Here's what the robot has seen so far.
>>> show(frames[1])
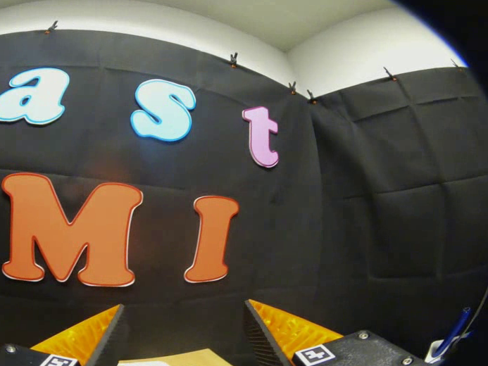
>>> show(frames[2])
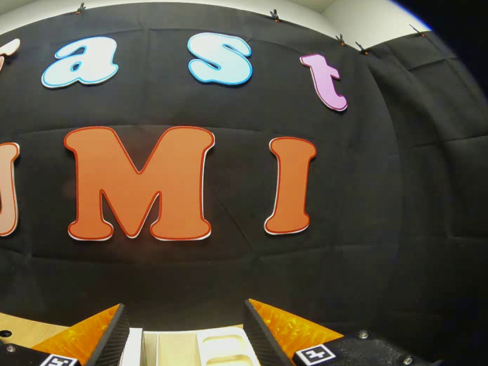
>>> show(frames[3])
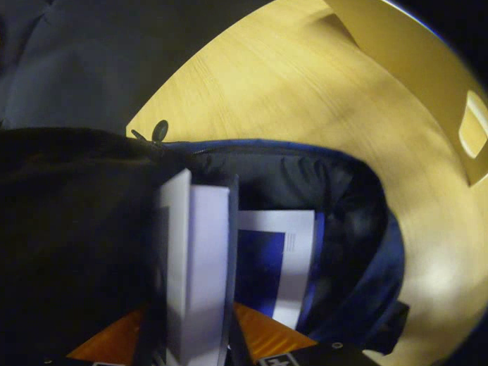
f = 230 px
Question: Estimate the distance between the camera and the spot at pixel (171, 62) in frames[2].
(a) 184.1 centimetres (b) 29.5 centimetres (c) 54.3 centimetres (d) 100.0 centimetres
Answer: c

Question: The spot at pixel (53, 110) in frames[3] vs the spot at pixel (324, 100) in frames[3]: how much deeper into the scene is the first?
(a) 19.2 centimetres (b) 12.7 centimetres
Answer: b

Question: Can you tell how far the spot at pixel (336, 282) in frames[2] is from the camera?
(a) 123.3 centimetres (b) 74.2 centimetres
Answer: b

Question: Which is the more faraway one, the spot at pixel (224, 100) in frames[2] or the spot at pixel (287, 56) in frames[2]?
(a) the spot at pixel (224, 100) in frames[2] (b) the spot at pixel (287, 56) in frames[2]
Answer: b

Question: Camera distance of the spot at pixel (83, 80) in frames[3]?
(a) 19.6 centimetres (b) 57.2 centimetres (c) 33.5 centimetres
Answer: c

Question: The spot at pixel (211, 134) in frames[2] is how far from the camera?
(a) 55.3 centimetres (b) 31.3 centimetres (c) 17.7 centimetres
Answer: a

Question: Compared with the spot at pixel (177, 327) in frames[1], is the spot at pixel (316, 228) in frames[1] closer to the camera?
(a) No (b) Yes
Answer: a

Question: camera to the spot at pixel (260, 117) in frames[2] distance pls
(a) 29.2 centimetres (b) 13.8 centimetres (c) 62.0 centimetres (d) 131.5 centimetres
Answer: c

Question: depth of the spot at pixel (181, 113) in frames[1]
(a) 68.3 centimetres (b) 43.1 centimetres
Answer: a

